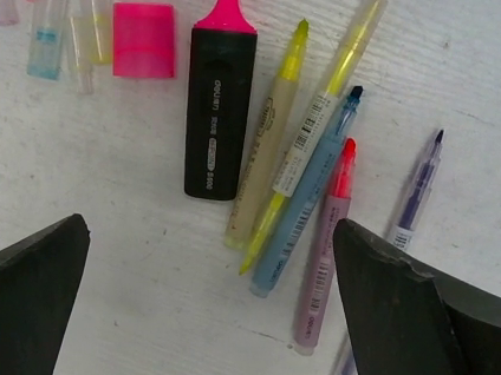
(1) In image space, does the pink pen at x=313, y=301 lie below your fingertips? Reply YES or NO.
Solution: YES
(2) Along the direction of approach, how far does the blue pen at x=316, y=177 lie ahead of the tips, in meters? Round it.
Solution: 0.05 m
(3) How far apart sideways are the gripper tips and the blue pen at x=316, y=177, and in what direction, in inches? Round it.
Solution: 2 in right
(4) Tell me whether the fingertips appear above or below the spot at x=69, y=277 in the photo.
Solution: above
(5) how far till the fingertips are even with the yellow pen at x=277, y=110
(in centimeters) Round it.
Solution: 7 cm
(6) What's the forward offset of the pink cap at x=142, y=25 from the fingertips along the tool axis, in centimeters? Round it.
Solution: 9 cm
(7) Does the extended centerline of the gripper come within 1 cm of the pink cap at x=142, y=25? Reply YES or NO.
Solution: NO
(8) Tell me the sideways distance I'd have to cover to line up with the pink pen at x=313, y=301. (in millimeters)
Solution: 46 mm right
